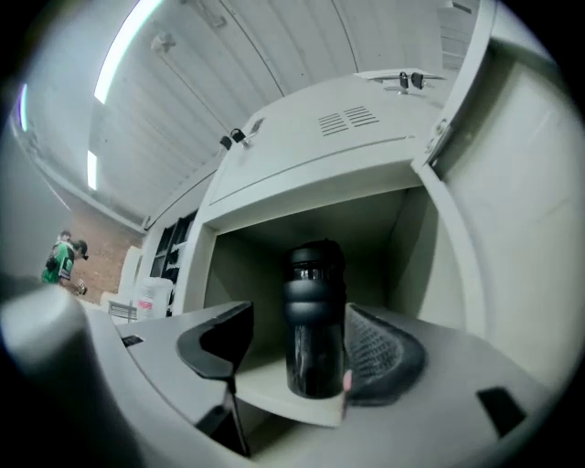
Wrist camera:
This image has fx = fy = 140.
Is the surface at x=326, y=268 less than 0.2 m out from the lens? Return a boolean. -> true
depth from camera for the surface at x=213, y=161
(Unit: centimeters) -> 176.3 cm
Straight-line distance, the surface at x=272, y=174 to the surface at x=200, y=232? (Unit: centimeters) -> 12.7 cm
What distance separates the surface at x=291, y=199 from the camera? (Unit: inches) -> 5.2 in
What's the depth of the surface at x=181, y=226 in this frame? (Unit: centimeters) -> 252.9 cm
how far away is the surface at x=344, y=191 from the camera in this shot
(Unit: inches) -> 4.6 in
